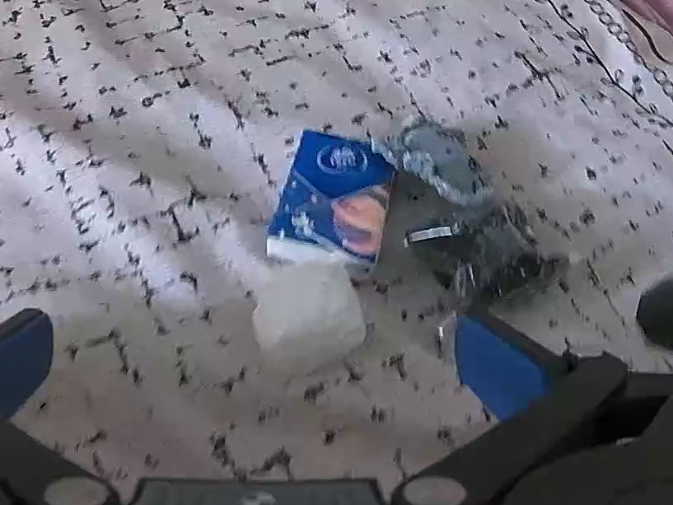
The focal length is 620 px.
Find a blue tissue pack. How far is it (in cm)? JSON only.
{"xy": [330, 214], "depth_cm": 28.5}
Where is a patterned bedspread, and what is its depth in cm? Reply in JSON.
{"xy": [60, 110], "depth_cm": 35.4}
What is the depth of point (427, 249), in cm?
28.4
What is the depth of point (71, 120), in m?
0.35
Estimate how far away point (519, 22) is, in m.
0.39
